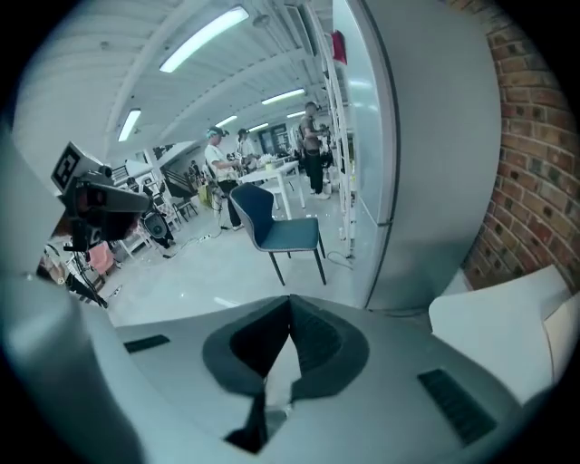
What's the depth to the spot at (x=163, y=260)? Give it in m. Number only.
1.96
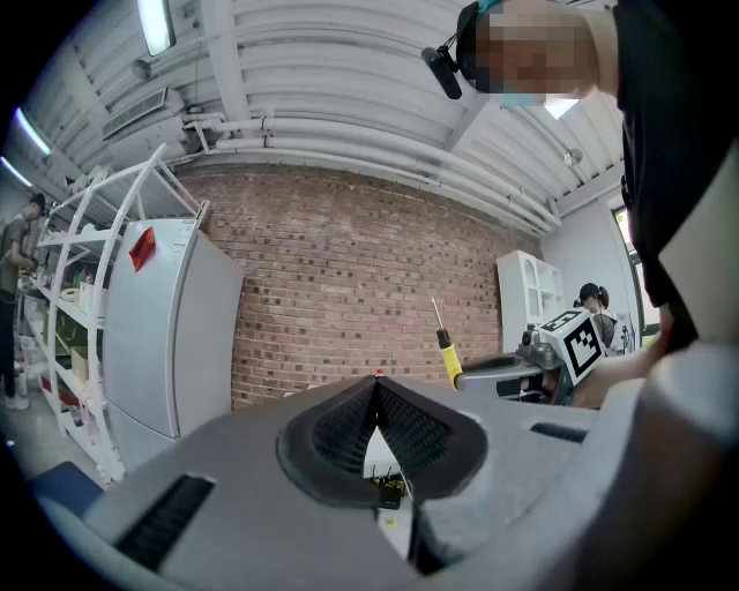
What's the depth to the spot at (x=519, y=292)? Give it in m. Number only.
1.29
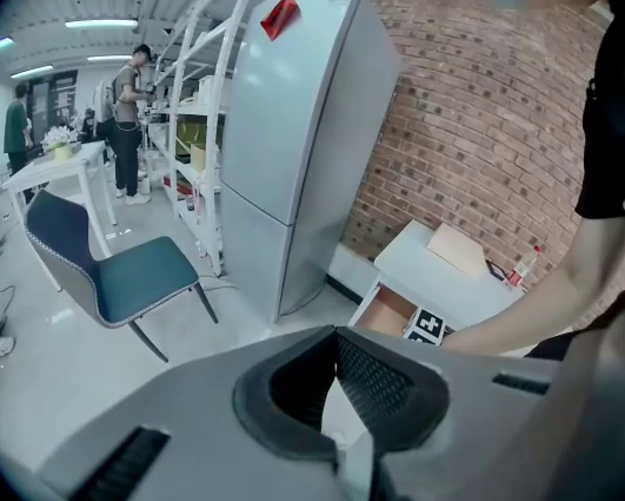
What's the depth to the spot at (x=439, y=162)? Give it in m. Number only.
0.69
